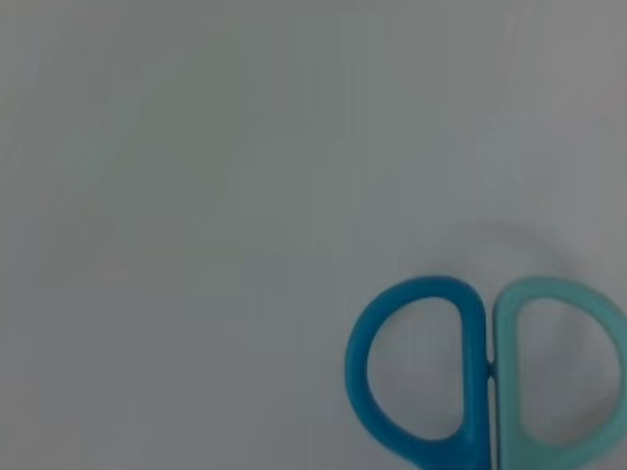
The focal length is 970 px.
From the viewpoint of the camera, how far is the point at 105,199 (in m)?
0.22

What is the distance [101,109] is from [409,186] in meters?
0.07

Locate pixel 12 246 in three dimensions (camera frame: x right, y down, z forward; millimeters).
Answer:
(-70, 3, 223)

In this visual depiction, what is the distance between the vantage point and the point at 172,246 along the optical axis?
21.6cm

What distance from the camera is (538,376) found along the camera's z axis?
7.93 inches

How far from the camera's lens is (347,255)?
0.21m

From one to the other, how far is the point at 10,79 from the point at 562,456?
0.481 feet

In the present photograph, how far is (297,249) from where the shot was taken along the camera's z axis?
21.1cm

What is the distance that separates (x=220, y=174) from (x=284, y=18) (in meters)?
0.04

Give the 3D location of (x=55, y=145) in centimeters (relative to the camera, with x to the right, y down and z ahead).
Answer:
(-6.0, -2.1, 22.2)

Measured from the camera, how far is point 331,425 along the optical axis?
0.683ft

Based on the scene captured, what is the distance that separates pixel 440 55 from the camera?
0.21 meters

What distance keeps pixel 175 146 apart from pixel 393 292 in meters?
0.06

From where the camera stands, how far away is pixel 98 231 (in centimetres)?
21.9

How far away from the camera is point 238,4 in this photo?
0.710 feet

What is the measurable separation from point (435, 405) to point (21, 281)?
3.82 inches

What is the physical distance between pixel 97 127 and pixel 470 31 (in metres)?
0.09

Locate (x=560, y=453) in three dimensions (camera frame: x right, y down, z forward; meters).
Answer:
(0.047, 0.042, 0.193)
